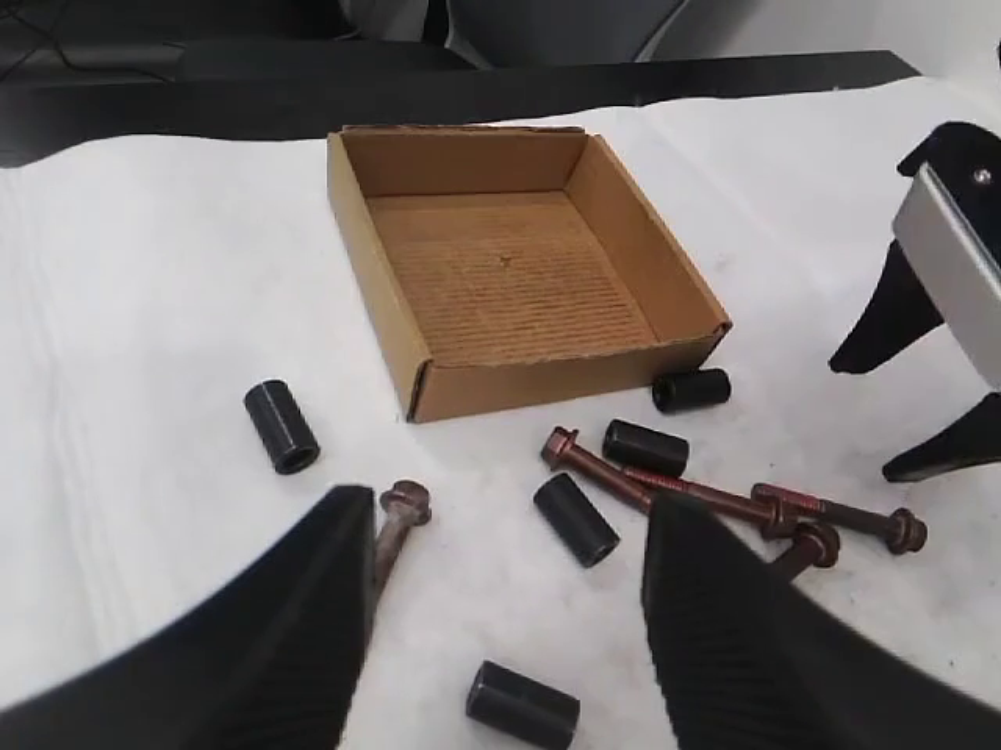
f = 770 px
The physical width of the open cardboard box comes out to 15.9 centimetres.
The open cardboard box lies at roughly 39.9 centimetres from the camera.
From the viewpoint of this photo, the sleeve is 24.4 centimetres away.
